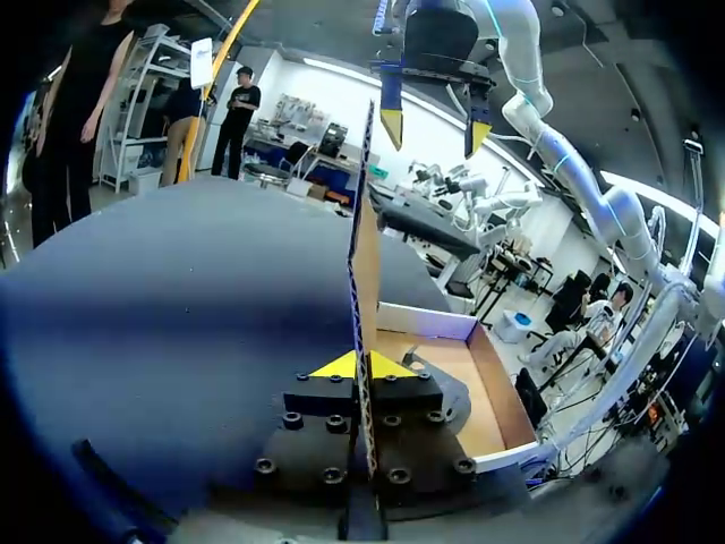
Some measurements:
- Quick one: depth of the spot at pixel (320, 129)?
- 4.15 m
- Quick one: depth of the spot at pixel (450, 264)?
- 1.53 m
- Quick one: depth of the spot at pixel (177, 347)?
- 0.15 m
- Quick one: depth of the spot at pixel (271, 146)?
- 3.82 m
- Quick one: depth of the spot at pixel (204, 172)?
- 3.05 m
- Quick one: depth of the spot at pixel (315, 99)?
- 3.87 m
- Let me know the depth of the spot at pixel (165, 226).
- 0.28 m
